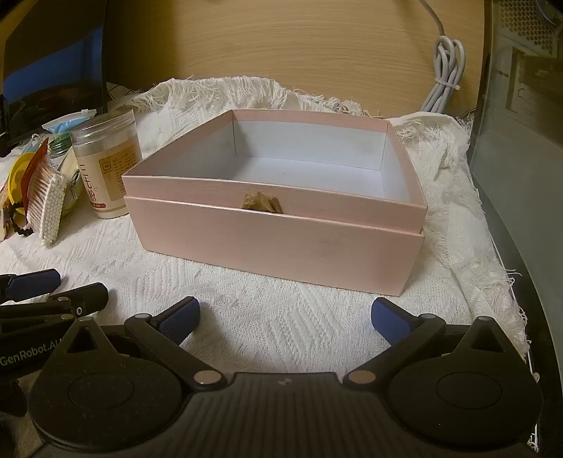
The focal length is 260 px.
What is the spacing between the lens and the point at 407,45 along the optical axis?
256 millimetres

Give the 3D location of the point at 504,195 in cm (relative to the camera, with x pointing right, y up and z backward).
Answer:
(19.2, 3.9, -17.0)

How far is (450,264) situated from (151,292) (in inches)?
7.95

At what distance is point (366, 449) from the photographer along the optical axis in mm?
34

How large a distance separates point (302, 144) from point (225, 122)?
0.313 feet

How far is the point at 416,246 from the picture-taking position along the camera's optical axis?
0.411ft

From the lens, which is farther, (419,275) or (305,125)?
(305,125)

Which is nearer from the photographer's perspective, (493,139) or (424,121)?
(493,139)

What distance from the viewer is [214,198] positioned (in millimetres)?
141

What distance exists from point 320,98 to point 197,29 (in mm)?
252

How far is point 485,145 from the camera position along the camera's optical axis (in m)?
0.208

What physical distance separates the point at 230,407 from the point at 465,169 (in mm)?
271

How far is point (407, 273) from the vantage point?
137 millimetres

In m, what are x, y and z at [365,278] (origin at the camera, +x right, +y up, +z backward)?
(0.046, -0.023, -0.148)

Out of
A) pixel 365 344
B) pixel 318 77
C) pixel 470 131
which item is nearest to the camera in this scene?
pixel 365 344

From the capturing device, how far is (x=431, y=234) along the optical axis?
0.180 metres

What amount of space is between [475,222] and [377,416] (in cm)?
19.9

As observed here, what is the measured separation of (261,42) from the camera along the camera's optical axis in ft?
1.031

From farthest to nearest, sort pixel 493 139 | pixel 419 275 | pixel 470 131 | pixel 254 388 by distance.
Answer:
pixel 470 131 → pixel 493 139 → pixel 419 275 → pixel 254 388

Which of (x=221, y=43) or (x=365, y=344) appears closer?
(x=365, y=344)

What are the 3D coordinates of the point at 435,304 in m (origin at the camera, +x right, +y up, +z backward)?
(0.091, -0.040, -0.138)

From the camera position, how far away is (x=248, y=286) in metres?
0.162

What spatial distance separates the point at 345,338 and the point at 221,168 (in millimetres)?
222
